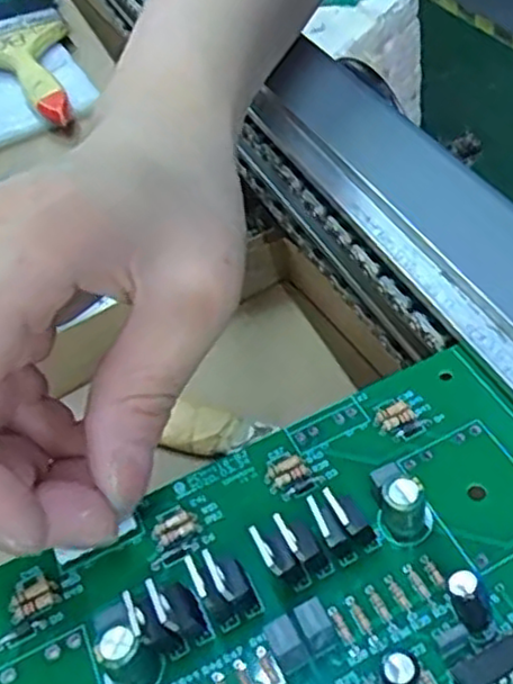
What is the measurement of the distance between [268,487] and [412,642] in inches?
2.04

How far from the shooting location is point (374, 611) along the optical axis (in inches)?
6.72

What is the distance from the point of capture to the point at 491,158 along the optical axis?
1771 mm

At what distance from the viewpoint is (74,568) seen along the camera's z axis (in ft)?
0.624

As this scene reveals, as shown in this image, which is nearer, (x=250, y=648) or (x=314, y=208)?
(x=250, y=648)

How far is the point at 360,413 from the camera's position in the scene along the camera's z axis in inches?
8.18

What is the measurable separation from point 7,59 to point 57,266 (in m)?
0.503

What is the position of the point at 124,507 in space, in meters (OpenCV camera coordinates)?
(-0.031, 0.039, 0.188)

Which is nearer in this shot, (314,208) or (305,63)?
(314,208)

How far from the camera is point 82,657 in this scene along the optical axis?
17.6cm

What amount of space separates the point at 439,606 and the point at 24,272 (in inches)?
4.49

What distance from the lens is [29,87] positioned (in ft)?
1.798

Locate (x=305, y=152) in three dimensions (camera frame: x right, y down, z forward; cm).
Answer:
(1.9, -7.3, 28.7)

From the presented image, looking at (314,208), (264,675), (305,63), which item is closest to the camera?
(264,675)

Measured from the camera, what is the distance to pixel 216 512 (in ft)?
0.640

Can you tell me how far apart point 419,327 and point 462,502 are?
0.063 meters

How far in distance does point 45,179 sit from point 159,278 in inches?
1.30

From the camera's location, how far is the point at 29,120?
1.762 ft

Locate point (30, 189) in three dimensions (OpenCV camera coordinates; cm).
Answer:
(-4.7, -3.3, 16.4)

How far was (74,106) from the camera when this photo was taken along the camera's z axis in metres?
0.528

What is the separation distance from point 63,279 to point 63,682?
0.287ft

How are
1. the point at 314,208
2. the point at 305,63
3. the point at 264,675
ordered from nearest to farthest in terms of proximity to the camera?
the point at 264,675 → the point at 314,208 → the point at 305,63
